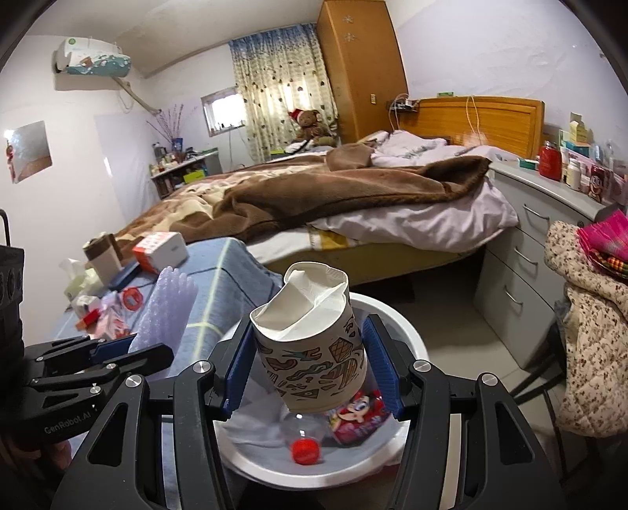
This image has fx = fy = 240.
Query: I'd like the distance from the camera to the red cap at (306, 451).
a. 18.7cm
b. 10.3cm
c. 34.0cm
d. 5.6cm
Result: a
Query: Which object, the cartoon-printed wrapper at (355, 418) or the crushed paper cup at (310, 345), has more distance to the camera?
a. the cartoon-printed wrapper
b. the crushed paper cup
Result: a
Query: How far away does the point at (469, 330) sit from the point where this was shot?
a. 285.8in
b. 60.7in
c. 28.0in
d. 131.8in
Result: c
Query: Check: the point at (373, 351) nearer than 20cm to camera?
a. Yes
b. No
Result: a
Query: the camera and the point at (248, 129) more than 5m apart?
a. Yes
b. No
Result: b
